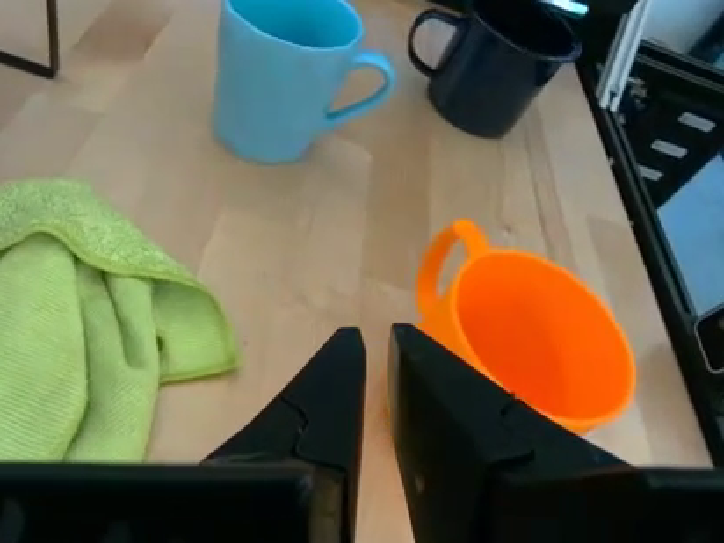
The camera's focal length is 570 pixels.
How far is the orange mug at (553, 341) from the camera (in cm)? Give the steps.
Real size ≈ 12.1 cm
Endpoints: (424, 257), (632, 392)
Apparent size = √((632 − 424)² + (392 − 257)²) = 248 px
Distance from the camera = focal length × real size / apparent size = 570 × 12.1 / 248 = 27.8 cm
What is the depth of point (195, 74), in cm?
43.7
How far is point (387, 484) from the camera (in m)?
0.27
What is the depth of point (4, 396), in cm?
22.6
